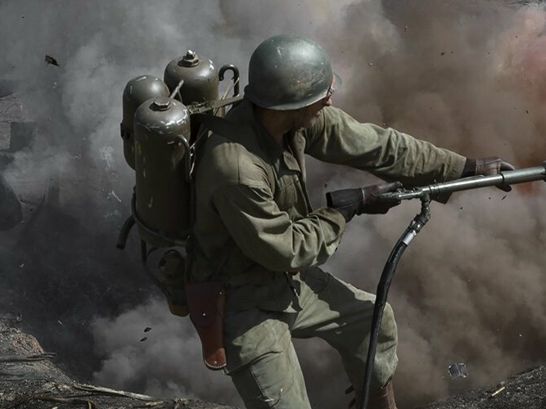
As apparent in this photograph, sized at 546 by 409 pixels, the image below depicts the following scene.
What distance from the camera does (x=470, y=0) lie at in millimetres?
11526

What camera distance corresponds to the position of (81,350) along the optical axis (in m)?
9.07

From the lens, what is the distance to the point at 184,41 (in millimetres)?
12183

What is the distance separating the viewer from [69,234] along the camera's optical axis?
10686 mm

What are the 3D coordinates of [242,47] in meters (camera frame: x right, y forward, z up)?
(-0.36, 11.74, 2.06)

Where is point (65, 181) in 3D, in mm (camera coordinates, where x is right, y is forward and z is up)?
(-2448, 11470, 294)

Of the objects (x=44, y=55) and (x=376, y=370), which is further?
(x=44, y=55)

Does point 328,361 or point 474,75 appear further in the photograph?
point 474,75

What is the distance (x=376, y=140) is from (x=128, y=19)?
8.95m

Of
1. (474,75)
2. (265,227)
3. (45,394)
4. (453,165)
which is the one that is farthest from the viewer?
(474,75)

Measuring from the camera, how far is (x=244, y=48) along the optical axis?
38.5 feet

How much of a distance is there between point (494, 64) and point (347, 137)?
5903 mm

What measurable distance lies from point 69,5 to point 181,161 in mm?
10805

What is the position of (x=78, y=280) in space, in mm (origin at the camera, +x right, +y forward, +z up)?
(-2015, 10083, -818)

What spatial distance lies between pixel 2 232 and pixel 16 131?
4019 mm

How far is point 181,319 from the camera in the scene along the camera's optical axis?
29.9 feet

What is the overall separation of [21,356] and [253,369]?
14.7 ft

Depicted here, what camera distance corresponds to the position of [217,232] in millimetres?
4146

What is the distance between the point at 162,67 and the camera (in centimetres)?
1243

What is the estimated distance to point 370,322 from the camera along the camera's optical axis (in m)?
4.70

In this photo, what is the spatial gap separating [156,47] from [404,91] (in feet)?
13.5

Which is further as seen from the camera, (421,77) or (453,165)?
(421,77)

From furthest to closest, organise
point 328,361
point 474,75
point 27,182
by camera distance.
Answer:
1. point 27,182
2. point 474,75
3. point 328,361
